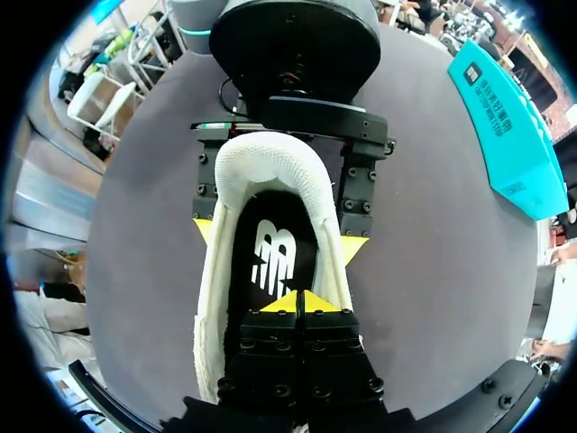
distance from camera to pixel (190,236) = 17 cm
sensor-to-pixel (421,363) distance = 15 cm
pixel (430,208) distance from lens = 18 cm
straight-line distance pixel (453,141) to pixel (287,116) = 28 cm
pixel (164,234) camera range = 17 cm
